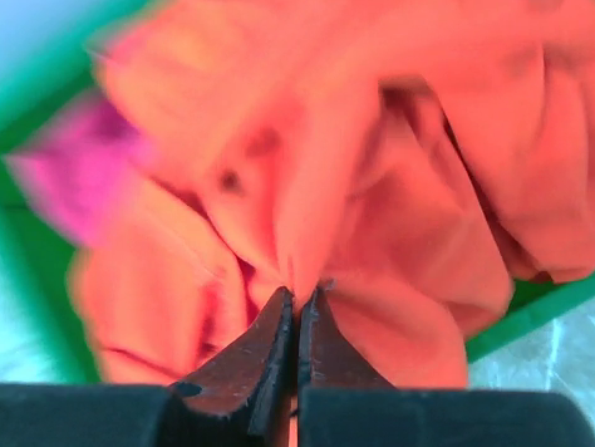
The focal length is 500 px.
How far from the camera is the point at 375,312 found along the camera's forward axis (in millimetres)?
157

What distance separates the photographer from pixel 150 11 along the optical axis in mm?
256

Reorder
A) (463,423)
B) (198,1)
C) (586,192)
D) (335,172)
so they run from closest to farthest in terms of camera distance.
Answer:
(463,423), (335,172), (586,192), (198,1)

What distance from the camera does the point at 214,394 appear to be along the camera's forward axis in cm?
7.3

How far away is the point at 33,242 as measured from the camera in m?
0.286

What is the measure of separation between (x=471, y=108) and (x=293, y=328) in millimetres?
118

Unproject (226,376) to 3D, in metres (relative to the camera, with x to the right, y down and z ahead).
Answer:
(-0.012, 0.026, 0.083)

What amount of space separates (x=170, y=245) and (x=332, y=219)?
0.106m

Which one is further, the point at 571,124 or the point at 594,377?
the point at 594,377

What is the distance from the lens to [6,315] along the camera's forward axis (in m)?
0.337

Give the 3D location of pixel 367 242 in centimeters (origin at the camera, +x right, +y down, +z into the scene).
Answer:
(2.3, 0.7, 16.4)

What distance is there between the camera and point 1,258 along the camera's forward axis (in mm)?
272

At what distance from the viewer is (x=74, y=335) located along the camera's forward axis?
0.278 meters

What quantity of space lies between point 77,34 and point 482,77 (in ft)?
0.670

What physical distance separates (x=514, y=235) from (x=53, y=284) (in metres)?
0.245

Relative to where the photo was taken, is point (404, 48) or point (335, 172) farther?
point (404, 48)

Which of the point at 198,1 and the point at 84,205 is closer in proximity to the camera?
the point at 198,1

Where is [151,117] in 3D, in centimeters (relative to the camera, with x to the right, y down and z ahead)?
(-6.9, -5.0, 23.6)

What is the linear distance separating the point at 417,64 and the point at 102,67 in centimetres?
17.8

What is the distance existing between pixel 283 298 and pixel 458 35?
11.8cm

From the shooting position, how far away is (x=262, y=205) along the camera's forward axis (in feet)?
0.525

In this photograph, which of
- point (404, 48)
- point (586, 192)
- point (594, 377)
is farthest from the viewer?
point (594, 377)

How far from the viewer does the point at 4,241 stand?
0.902ft
